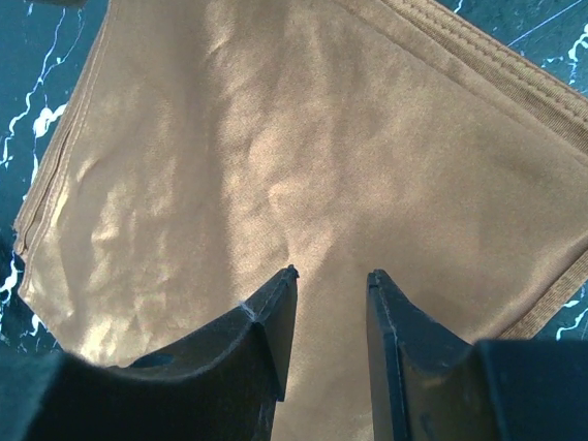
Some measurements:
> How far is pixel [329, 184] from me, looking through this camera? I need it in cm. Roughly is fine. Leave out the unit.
18
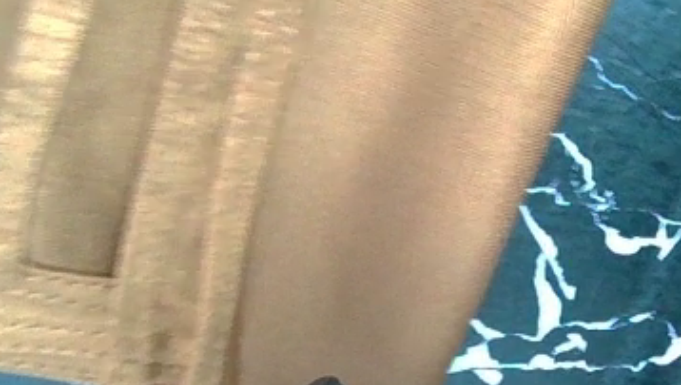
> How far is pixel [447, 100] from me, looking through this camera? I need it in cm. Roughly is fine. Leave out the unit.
16
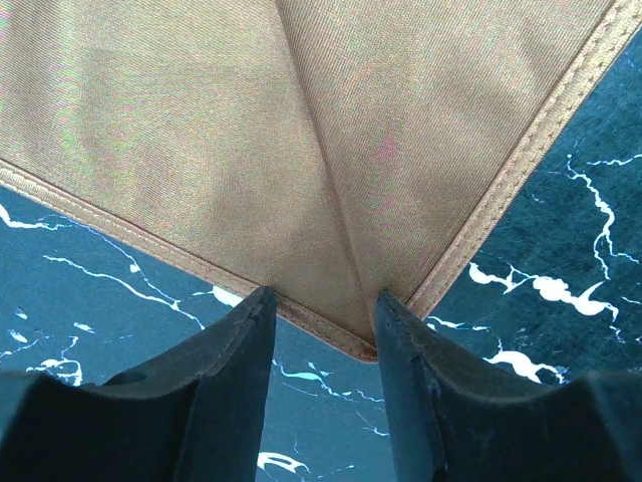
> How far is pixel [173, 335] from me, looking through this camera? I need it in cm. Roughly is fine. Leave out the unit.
17
